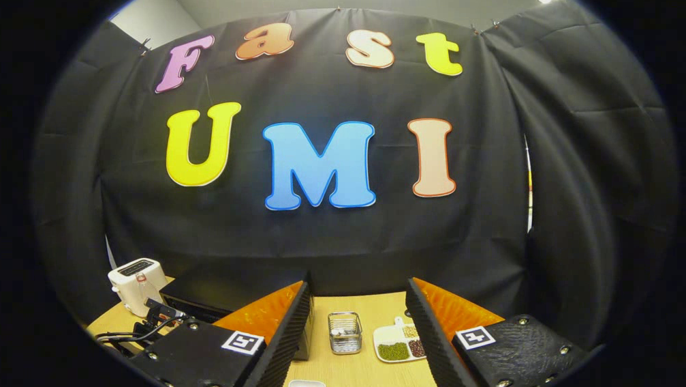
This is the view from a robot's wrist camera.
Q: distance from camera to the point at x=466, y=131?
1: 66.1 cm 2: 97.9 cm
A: 1
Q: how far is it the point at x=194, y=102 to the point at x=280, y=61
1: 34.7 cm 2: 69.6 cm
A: 1
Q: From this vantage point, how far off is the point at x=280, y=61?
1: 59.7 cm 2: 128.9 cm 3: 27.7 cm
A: 1
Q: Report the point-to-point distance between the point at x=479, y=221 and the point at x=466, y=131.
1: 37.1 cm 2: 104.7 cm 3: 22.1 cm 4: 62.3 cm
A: 1
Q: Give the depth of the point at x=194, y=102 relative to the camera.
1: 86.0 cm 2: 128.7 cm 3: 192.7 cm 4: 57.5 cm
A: 4
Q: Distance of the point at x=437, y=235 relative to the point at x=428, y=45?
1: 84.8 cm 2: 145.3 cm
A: 1
